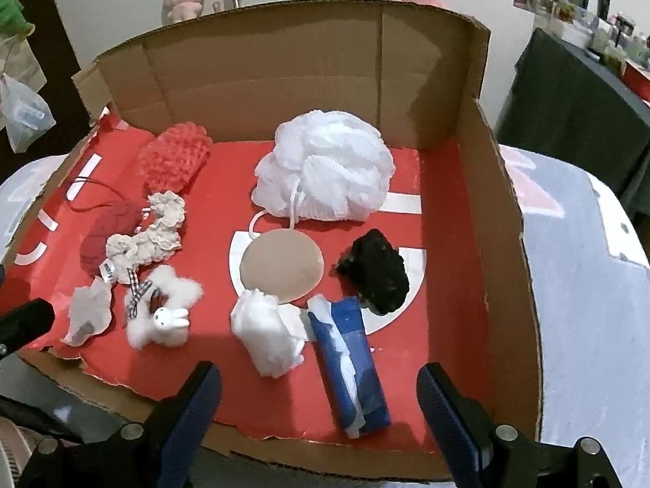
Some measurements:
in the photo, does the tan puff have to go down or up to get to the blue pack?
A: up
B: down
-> B: down
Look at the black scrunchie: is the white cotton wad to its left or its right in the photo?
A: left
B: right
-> A: left
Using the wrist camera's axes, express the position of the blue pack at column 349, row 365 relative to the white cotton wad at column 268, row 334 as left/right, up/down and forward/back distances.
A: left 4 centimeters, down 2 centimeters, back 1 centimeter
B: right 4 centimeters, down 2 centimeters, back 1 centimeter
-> B: right 4 centimeters, down 2 centimeters, back 1 centimeter
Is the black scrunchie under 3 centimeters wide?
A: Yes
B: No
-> B: No
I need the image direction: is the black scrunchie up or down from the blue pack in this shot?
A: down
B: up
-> B: up
